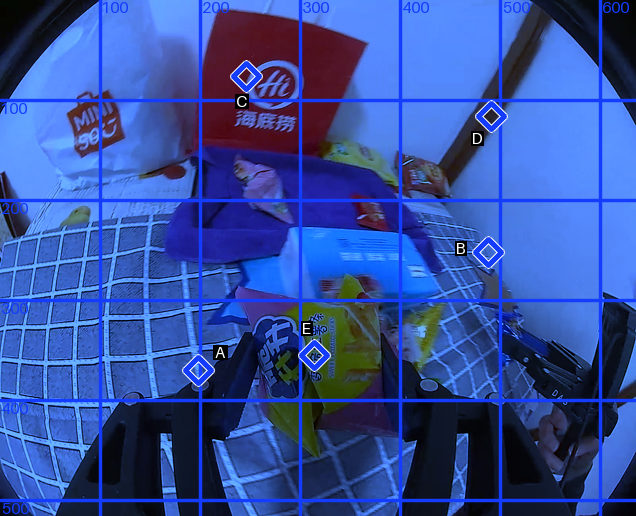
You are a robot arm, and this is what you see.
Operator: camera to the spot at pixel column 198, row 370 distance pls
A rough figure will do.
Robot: Roughly 17 centimetres.
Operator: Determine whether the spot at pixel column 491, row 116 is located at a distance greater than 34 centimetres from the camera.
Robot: Yes.
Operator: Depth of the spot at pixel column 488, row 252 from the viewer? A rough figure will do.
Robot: Roughly 57 centimetres.
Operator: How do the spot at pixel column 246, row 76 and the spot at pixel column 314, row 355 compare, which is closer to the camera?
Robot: The spot at pixel column 314, row 355.
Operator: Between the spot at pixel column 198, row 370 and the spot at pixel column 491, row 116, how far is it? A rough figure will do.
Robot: Roughly 85 centimetres.
